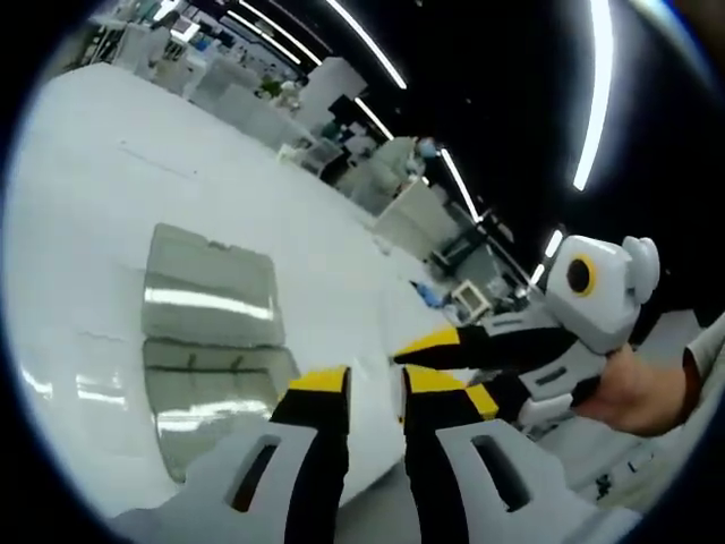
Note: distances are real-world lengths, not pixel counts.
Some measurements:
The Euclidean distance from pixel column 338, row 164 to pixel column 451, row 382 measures 384.5 cm.
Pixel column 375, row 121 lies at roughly 438.9 cm from the camera.
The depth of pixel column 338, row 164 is 353.8 cm.
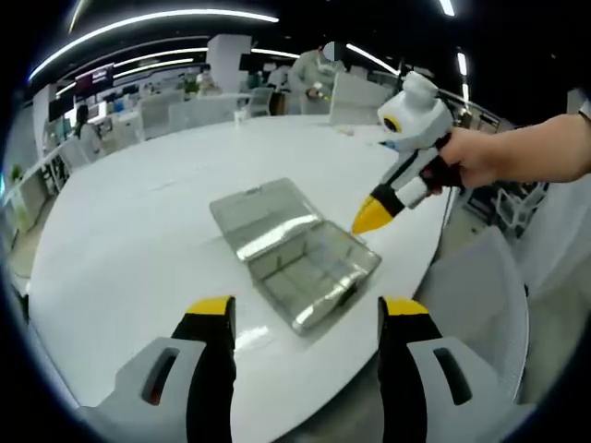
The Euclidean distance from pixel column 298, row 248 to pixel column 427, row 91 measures 28.1 cm.
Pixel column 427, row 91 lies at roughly 14.1 cm from the camera.
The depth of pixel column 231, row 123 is 102.1 cm.
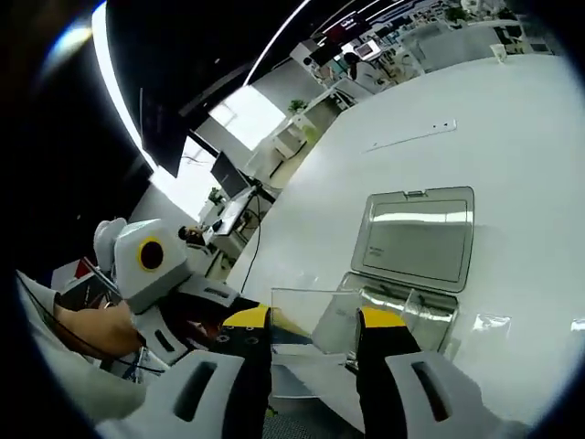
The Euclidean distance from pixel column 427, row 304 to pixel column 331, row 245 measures 24.5 cm.
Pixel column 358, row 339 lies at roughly 8.2 cm from the camera.
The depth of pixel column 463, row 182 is 23.9 cm.
